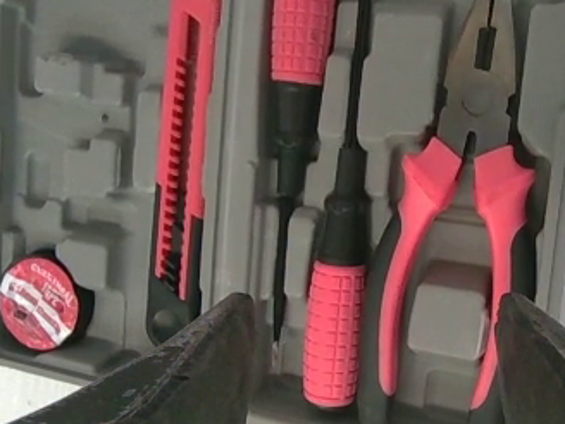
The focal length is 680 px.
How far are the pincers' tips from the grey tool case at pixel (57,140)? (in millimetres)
211mm.
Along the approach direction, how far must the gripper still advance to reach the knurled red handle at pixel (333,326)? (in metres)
0.045m.
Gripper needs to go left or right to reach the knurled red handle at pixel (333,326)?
Left.
